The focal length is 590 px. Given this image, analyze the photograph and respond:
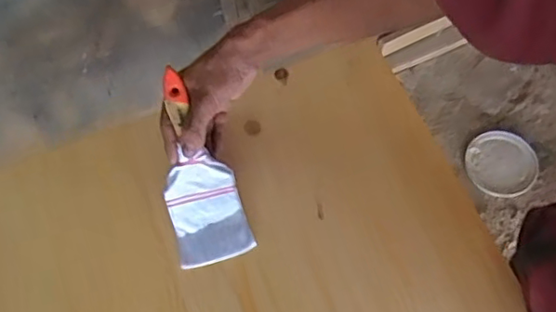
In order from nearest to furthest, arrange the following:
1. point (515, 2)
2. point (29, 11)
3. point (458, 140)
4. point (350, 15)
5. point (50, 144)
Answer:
point (515, 2)
point (350, 15)
point (29, 11)
point (50, 144)
point (458, 140)

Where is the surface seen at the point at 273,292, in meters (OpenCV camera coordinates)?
(-0.005, 0.156, 0.668)

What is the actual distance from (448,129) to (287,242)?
0.996 m

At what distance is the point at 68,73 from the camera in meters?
1.033

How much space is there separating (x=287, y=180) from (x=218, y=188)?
3.86 inches

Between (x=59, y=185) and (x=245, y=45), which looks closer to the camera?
(x=245, y=45)

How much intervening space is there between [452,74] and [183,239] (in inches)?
44.55

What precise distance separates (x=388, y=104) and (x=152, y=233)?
12.32 inches

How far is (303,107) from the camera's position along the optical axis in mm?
715

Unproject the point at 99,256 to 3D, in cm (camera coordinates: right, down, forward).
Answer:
(-19.4, 11.0, 63.9)

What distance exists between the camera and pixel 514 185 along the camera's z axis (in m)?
1.471

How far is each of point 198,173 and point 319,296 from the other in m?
0.199

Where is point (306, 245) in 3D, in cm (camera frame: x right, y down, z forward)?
(3.3, 10.4, 67.9)

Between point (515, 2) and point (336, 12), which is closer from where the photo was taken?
point (515, 2)

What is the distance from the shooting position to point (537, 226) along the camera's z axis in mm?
558

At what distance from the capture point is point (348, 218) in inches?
26.95

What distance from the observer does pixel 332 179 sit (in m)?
0.689

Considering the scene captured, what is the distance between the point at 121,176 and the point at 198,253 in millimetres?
128

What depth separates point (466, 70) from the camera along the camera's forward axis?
156.2cm

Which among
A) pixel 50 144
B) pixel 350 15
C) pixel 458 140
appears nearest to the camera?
pixel 350 15

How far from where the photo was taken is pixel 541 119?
60.08 inches

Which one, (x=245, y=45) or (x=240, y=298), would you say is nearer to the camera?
(x=245, y=45)

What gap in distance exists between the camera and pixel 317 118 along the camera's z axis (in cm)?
71.0
